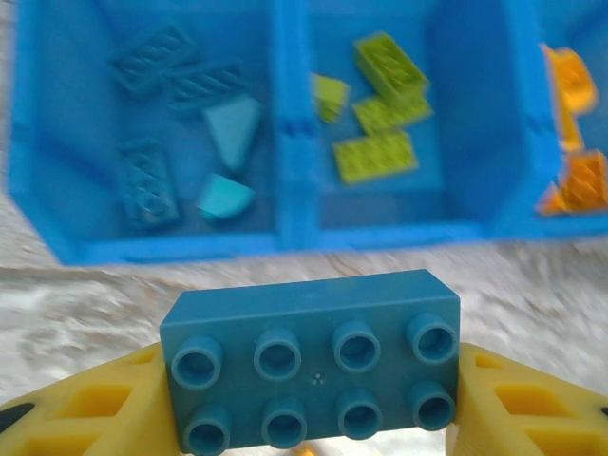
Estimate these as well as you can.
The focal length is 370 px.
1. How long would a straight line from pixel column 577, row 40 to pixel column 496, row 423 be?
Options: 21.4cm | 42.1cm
42.1cm
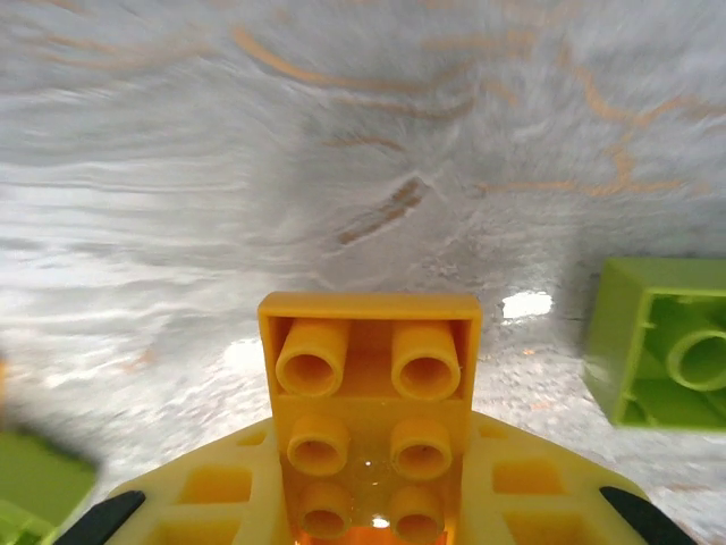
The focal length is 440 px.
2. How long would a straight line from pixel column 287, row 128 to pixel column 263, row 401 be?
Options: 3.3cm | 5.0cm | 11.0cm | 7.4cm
7.4cm
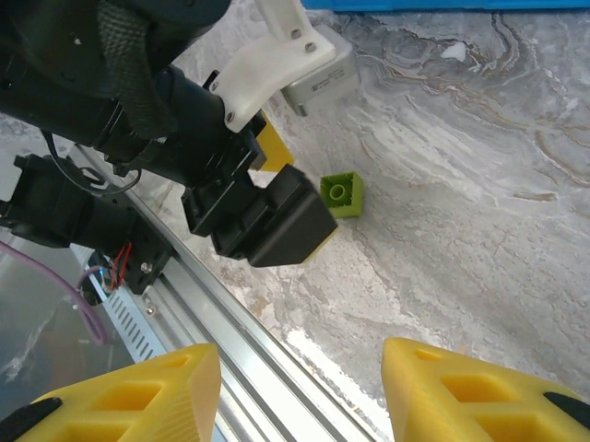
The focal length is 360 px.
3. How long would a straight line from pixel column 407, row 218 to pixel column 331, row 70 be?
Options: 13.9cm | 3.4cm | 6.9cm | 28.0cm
13.9cm
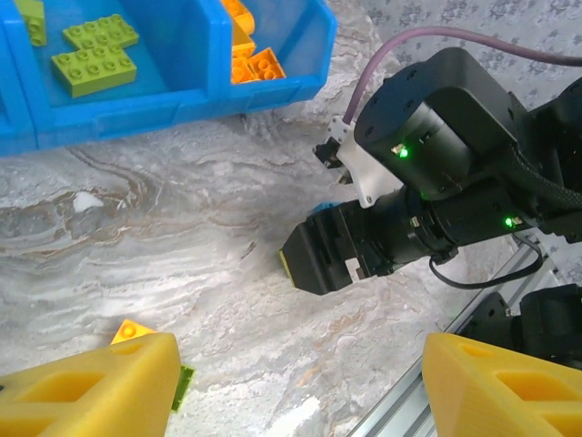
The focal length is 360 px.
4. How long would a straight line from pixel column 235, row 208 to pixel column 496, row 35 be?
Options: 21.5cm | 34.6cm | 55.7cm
55.7cm
